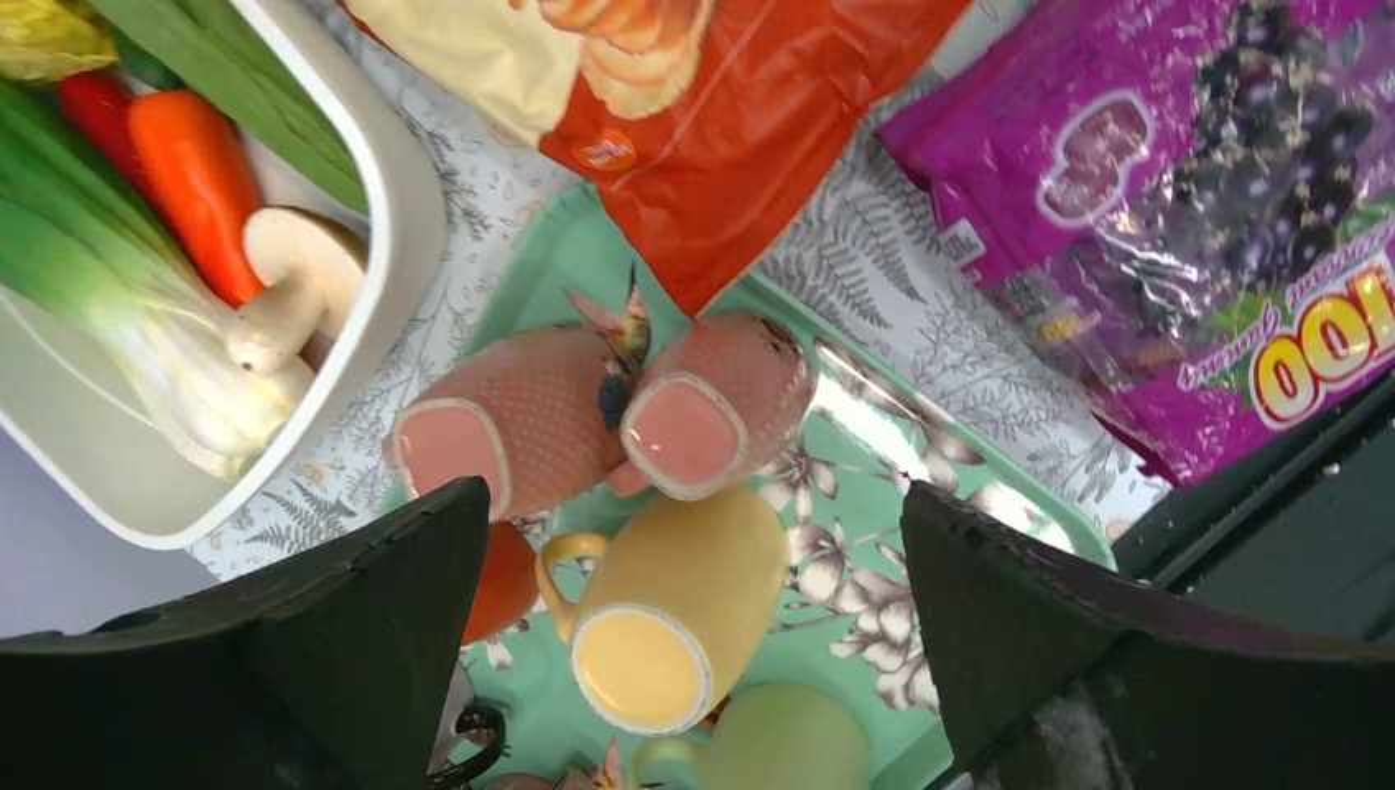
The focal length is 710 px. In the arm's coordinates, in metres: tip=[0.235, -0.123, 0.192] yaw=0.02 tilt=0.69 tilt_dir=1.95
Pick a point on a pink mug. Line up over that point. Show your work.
Pink mug: pixel (724, 394)
Going straight down, the gripper lands at: (795, 371)
Offset right in the image ≈ -0.017 m
Offset up in the image ≈ 0.000 m
Image right, in the arm's axes = (cos(yaw), sin(yaw)) = (cos(0.02), sin(0.02)) = (1.000, 0.020)
Image up, in the arm's axes = (-sin(yaw), cos(yaw)) = (-0.020, 1.000)
Move = offset right × image right + offset up × image up = -0.017 × (1.000, 0.020) + 0.000 × (-0.020, 1.000) = (-0.017, 0.000) m
Goal = tip + move = (0.235, -0.123) + (-0.017, 0.000) = (0.218, -0.123) m
Length of the move = √((-0.017)² + 0.000²) = 0.017 m
Already lined up (within 0.02 m)? 0.017 < 0.02, so yes
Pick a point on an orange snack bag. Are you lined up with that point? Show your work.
Orange snack bag: pixel (695, 99)
Going straight down, the gripper lands at: (795, 371)
Offset right in the image ≈ -0.046 m
Offset up in the image ≈ 0.106 m
Image right, in the arm's axes = (cos(yaw), sin(yaw)) = (cos(0.02), sin(0.02)) = (1.000, 0.020)
Image up, in the arm's axes = (-sin(yaw), cos(yaw)) = (-0.020, 1.000)
Move = offset right × image right + offset up × image up = -0.046 × (1.000, 0.020) + 0.106 × (-0.020, 1.000) = (-0.048, 0.105) m
Goal = tip + move = (0.235, -0.123) + (-0.048, 0.105) = (0.187, -0.018) m
Length of the move = √((-0.048)² + 0.105²) = 0.115 m
Lined up (within 0.02 m)? 0.115 ≥ 0.02, so no
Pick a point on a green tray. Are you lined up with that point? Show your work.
Green tray: pixel (839, 645)
Going straight down, the gripper lands at: (795, 371)
Offset right in the image ≈ 0.021 m
Offset up in the image ≈ -0.143 m
Image right, in the arm's axes = (cos(yaw), sin(yaw)) = (cos(0.02), sin(0.02)) = (1.000, 0.020)
Image up, in the arm's axes = (-sin(yaw), cos(yaw)) = (-0.020, 1.000)
Move = offset right × image right + offset up × image up = 0.021 × (1.000, 0.020) + (-0.143) × (-0.020, 1.000) = (0.024, -0.143) m
Goal = tip + move = (0.235, -0.123) + (0.024, -0.143) = (0.259, -0.266) m
Length of the move = √(0.024² + (-0.143)²) = 0.145 m
Lined up (within 0.02 m)? 0.145 ≥ 0.02, so no
